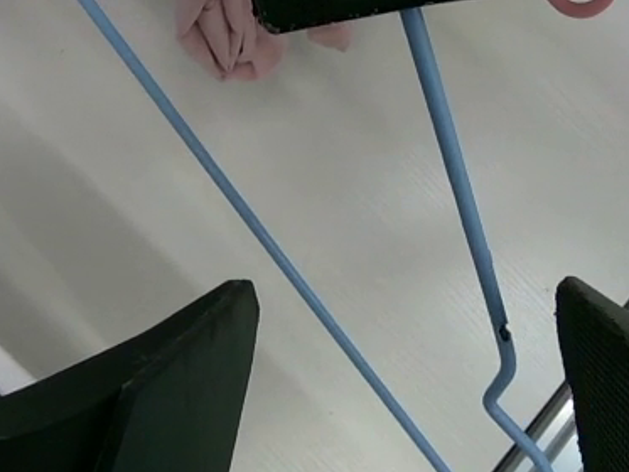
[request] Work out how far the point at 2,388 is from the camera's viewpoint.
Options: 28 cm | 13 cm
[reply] 28 cm
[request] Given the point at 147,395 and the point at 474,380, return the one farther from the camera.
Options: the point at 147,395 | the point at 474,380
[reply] the point at 474,380
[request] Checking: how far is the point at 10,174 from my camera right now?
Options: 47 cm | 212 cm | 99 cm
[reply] 47 cm
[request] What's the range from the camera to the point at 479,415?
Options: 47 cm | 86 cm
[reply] 47 cm
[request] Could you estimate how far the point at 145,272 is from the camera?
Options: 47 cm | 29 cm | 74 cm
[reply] 47 cm
